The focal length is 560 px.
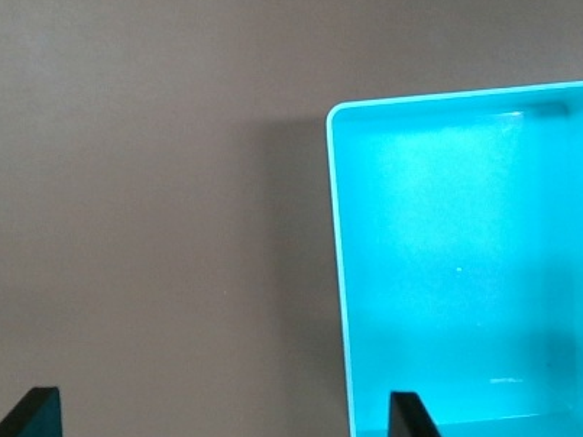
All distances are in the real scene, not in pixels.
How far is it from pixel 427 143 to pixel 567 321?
0.707 ft

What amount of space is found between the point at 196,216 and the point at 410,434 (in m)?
0.41

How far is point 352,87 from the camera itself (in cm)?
50.4

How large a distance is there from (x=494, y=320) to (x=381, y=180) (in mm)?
171

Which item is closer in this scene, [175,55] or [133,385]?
[175,55]

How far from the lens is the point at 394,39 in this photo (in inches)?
19.69

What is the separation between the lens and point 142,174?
1.661ft

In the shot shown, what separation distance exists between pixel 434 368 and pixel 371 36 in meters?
0.31

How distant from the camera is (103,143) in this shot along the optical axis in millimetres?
502

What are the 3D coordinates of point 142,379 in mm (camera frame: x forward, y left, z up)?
(532, 142, -154)

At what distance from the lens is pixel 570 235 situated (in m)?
0.53

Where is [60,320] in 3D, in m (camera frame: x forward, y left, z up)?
(0.521, 0.219, -0.096)

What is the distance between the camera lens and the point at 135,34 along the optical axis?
49.0cm

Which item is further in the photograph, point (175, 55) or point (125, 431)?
point (125, 431)

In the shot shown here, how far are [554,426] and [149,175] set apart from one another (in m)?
0.44

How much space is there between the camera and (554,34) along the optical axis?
1.659 feet

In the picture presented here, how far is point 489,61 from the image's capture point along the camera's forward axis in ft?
1.66

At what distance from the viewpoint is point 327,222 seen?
0.52 meters

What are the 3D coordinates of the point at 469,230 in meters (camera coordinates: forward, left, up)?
(0.524, -0.163, -0.011)

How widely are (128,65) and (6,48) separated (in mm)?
111

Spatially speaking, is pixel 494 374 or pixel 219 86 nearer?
pixel 219 86
